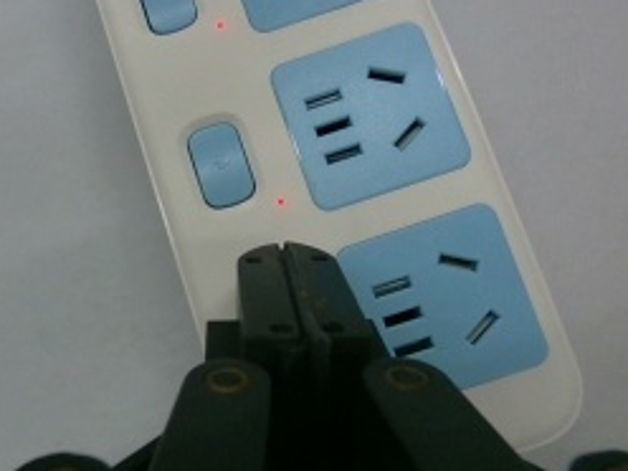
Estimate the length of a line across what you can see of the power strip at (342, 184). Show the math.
Real size: about 6.9 cm
Opposite edges: (176, 251), (482, 129)
Size in pixels = sqrt((482 - 176)^2 + (251 - 129)^2) = 329 px
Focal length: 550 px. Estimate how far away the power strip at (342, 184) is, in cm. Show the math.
Depth = focal length * real size / size in pixels = 550 * 6.9 / 329 = 11.5 cm
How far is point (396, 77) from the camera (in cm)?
11.7
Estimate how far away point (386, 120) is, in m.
0.116
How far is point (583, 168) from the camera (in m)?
0.141
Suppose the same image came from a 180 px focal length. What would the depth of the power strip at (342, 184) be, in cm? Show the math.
Depth = focal length * real size / size in pixels = 180 * 6.9 / 329 = 3.8 cm
